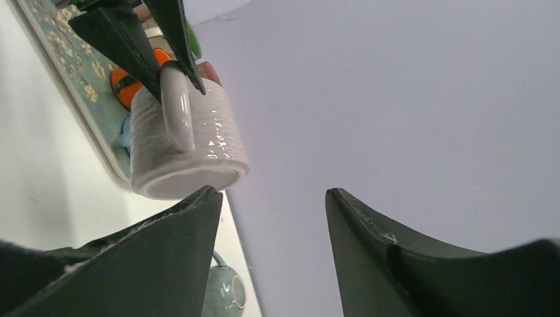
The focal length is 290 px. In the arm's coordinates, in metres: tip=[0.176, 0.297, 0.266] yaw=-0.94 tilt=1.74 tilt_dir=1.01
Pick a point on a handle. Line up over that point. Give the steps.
Handle: pixel (174, 84)
Spot straight below the gripper: left of the picture
Error right in the picture: about -0.065 m, ignoring height (the point only appears right of the landing spot because of the viewpoint)
Error up in the picture: about 0.061 m
Picture right, in the arm's axes = (cos(yaw), sin(yaw)) = (cos(-0.94), sin(-0.94)) = (0.590, -0.808)
Picture up, in the arm's axes = (-sin(yaw), cos(yaw)) = (0.808, 0.590)
Move = error right * picture right + error up * picture up = -0.065 * (0.590, -0.808) + 0.061 * (0.808, 0.590) = (0.011, 0.089) m
New position = tip + move = (0.176, 0.297) + (0.011, 0.089) = (0.187, 0.386) m
Distance to move = sqrt(0.011^2 + 0.089^2) = 0.090 m
Lined up to begin with (within 0.02 m)? 0.090 >= 0.02, so no
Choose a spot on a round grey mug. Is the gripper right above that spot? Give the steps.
Round grey mug: pixel (187, 148)
Spot straight below the gripper: left of the picture
Error right in the picture: about -0.026 m, ignoring height (the point only appears right of the landing spot because of the viewpoint)
Error up in the picture: about 0.047 m
Picture right, in the arm's axes = (cos(yaw), sin(yaw)) = (cos(-0.94), sin(-0.94)) = (0.590, -0.808)
Picture up, in the arm's axes = (-sin(yaw), cos(yaw)) = (0.808, 0.590)
Move = error right * picture right + error up * picture up = -0.026 * (0.590, -0.808) + 0.047 * (0.808, 0.590) = (0.023, 0.049) m
New position = tip + move = (0.176, 0.297) + (0.023, 0.049) = (0.199, 0.346) m
Distance to move = sqrt(0.023^2 + 0.049^2) = 0.054 m
Lined up (within 0.02 m)? 0.054 >= 0.02, so no
